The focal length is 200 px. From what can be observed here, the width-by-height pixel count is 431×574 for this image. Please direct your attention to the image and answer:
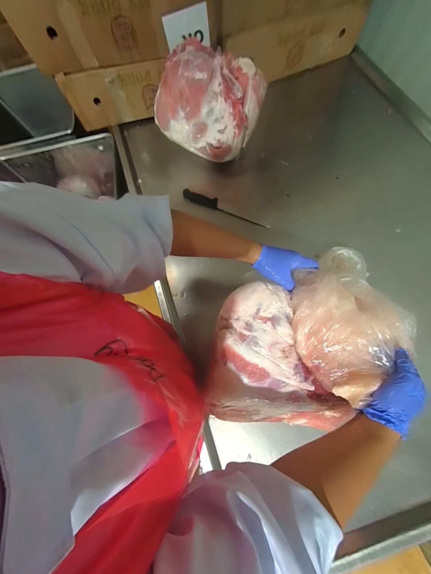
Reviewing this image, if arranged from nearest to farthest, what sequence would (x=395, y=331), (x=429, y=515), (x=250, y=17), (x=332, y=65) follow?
(x=395, y=331) < (x=429, y=515) < (x=250, y=17) < (x=332, y=65)

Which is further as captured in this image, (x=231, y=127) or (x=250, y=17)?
(x=250, y=17)

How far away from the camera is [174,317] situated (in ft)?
1.962

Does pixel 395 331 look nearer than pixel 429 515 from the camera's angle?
Yes

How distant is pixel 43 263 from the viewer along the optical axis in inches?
6.70

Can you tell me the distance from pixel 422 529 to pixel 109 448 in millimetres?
713

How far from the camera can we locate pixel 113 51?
2.103 ft

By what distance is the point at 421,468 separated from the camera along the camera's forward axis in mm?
473

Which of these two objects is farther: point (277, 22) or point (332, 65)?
point (332, 65)

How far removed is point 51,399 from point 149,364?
107mm

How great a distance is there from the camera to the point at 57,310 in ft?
0.555

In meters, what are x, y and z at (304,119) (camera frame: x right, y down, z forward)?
(0.467, -0.878, 1.020)

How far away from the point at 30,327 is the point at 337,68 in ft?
4.830

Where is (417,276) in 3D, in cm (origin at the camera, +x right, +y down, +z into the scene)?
(64.5, -3.5, 62.4)

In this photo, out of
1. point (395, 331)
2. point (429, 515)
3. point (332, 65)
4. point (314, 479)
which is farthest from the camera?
point (332, 65)

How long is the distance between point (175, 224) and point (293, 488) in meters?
0.409

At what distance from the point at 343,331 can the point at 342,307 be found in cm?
4.1

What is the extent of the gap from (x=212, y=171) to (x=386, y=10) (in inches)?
42.32

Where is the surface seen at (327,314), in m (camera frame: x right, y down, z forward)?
(0.195, 0.047, 0.339)

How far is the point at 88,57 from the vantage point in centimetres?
63.7

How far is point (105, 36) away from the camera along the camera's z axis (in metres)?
0.598

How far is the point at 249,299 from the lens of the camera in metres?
0.383

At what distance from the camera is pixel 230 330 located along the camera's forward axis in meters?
0.394
